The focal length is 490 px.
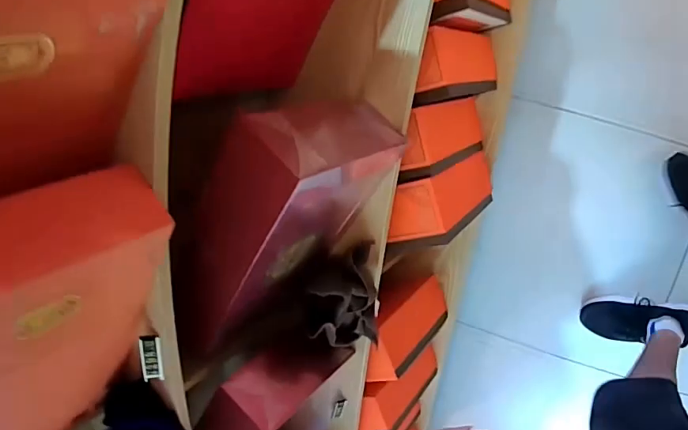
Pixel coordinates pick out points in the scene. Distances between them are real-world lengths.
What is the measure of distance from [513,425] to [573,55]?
98.0cm

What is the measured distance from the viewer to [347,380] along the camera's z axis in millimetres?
847

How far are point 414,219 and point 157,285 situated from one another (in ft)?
1.43

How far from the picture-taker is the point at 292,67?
0.71 m

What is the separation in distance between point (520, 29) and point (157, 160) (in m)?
0.77

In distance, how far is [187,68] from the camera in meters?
0.57

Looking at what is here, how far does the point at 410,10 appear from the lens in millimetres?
595

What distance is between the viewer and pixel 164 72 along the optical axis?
358 mm

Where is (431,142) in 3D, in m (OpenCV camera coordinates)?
(0.137, -0.116, 0.757)

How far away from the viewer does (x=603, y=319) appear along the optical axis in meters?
0.96

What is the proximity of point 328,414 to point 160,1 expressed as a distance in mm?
791

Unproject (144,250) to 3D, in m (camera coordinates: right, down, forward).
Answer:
(-0.165, 0.029, 0.373)

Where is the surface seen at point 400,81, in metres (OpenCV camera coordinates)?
(0.072, -0.179, 0.635)

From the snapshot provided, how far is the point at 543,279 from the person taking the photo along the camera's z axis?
41.29 inches

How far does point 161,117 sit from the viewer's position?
0.37m

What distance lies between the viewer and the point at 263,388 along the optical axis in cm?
65.7

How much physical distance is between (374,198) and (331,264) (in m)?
0.12
